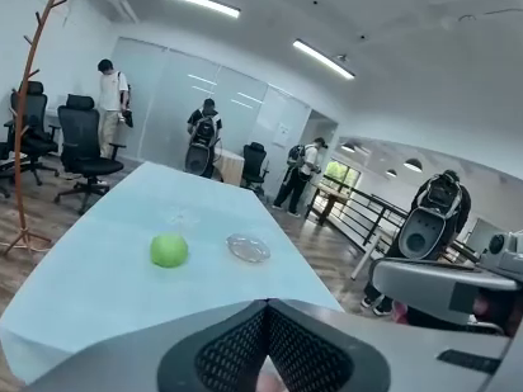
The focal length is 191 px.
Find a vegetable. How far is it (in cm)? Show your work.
Pixel: (170, 253)
Edge pixels: (149, 250), (188, 250)
Span in the image = 188 - 149 = 39 px
True span ≈ 9.7 cm
Depth = focal length × true span / span in the image = 191 × 9.7 / 39 = 47.5 cm
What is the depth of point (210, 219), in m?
0.777
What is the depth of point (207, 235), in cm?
66.1
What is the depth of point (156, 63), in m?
2.799
